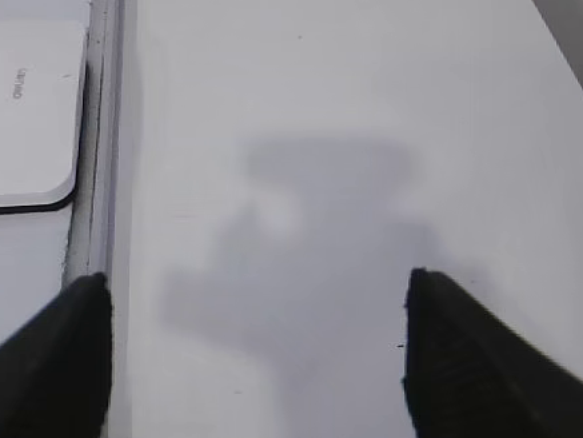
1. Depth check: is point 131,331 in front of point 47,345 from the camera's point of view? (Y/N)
N
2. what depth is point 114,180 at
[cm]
Roughly 36.3 cm.
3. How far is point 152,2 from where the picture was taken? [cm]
That's 44.9 cm.
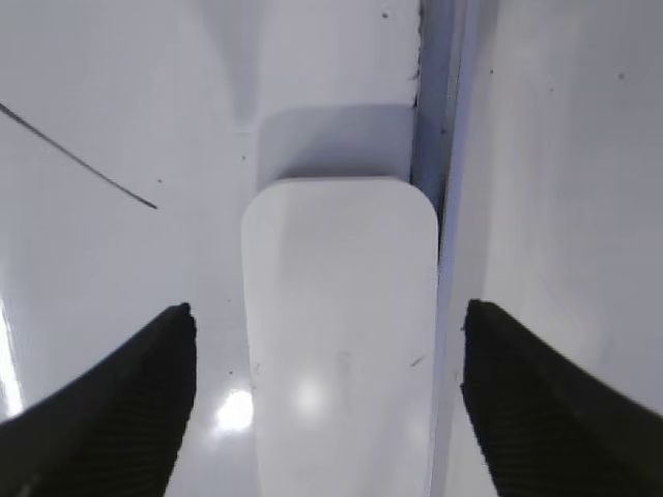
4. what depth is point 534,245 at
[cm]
Roughly 20.3 cm.
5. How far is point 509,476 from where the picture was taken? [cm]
That's 9.7 cm.
